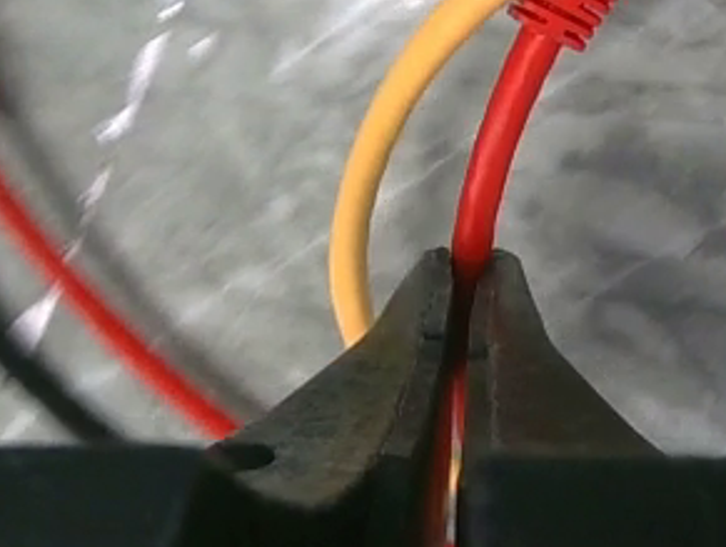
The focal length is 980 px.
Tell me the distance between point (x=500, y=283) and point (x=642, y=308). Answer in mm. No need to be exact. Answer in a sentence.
The segment joining point (x=500, y=283) and point (x=642, y=308) has a length of 58 mm.
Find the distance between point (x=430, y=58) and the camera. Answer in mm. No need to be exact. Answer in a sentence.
The depth of point (x=430, y=58) is 125 mm.
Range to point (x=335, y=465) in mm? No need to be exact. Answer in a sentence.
The camera sees point (x=335, y=465) at a depth of 74 mm.
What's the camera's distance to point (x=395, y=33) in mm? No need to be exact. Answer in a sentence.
Point (x=395, y=33) lies at roughly 161 mm from the camera.
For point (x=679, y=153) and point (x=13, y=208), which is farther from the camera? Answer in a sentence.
For point (x=679, y=153) versus point (x=13, y=208), the deeper object is point (x=13, y=208).
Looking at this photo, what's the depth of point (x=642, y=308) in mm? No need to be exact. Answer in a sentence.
The camera is separated from point (x=642, y=308) by 172 mm.
